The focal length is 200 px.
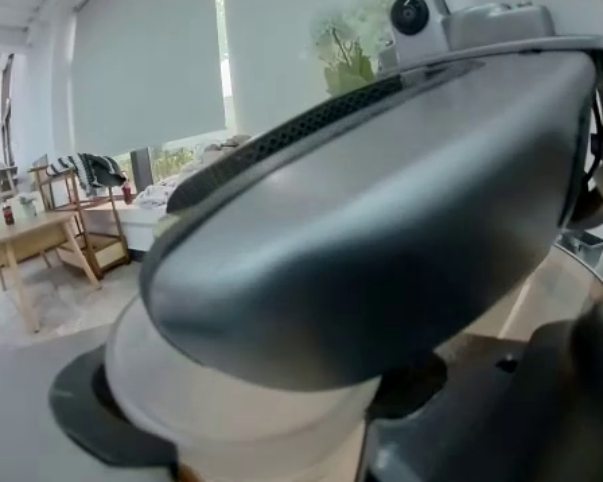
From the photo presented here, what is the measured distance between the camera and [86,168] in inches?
26.39

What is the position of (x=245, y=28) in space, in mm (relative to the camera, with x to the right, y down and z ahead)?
(-225, -1080, 683)

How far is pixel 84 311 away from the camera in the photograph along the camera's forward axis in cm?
62.5

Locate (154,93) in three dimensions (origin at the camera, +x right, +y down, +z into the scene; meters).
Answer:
(-0.877, -0.913, 0.837)

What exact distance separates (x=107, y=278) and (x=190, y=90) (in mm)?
1264

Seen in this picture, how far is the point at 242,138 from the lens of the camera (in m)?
0.826

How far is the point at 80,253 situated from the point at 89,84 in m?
1.533

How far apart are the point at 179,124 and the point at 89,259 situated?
40.34 inches

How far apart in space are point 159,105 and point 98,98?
778mm

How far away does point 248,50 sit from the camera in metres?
0.735

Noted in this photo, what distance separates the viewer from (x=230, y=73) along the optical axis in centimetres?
78.6

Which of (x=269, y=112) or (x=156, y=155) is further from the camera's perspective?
(x=156, y=155)

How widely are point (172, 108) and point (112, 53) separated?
910 millimetres

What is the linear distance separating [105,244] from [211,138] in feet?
3.378

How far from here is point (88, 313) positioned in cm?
62.6

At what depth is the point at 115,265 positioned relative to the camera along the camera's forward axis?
40.29 inches

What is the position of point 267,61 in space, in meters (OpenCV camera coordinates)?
(-0.126, -0.872, 0.757)

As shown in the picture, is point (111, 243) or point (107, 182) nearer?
point (107, 182)

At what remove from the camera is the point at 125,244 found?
1.068m

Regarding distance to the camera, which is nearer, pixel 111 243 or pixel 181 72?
pixel 181 72

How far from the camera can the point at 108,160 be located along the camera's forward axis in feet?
2.675
